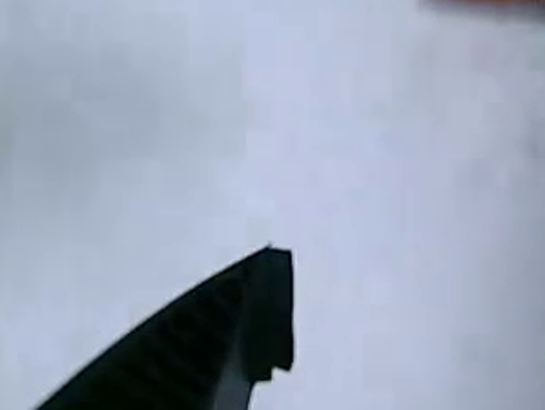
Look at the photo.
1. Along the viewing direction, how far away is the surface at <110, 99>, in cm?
23.8 cm
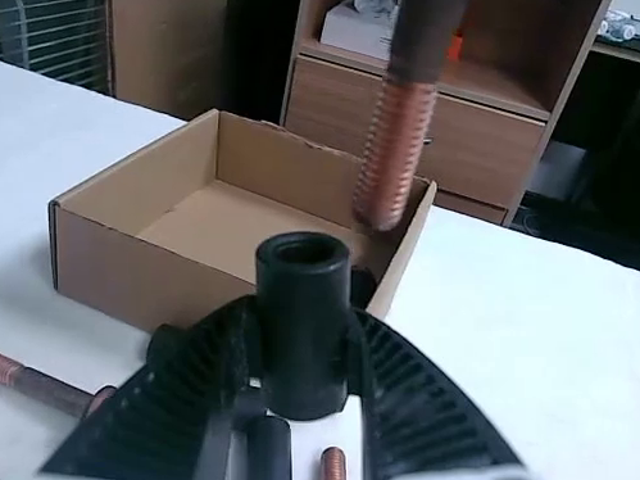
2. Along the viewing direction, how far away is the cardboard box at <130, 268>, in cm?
25.5 cm
